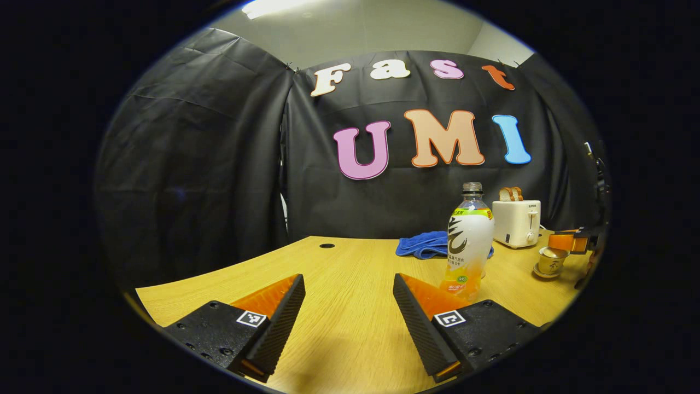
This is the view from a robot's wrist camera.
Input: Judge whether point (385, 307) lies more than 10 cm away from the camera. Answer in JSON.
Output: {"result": true}
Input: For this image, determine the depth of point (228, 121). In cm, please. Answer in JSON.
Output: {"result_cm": 55.6}
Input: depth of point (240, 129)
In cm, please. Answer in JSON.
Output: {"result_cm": 61.1}
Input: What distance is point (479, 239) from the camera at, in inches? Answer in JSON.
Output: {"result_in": 6.0}
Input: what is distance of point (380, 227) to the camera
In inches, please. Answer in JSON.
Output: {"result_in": 31.2}
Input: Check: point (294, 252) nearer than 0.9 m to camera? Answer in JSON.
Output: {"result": true}
